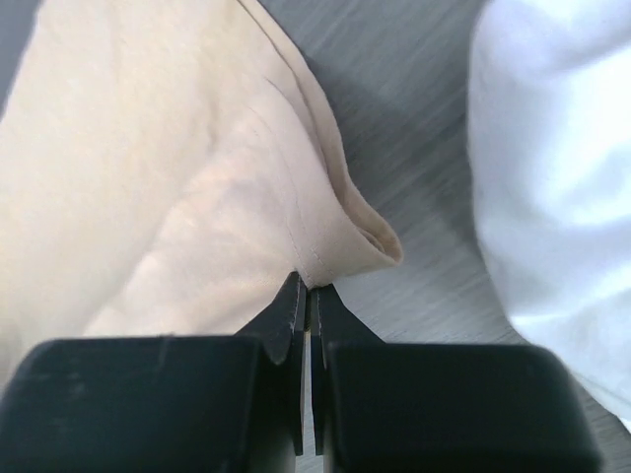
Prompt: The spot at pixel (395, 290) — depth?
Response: 0.226 m.

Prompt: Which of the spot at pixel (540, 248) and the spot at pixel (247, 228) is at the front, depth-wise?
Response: The spot at pixel (540, 248).

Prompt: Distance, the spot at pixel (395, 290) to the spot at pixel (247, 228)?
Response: 0.096 m.

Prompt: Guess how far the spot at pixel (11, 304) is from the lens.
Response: 0.402 m.

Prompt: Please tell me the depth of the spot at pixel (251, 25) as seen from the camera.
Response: 0.221 m.

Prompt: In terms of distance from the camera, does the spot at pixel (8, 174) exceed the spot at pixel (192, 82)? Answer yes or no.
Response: Yes.

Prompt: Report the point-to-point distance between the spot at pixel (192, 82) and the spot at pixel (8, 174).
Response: 0.231 m.

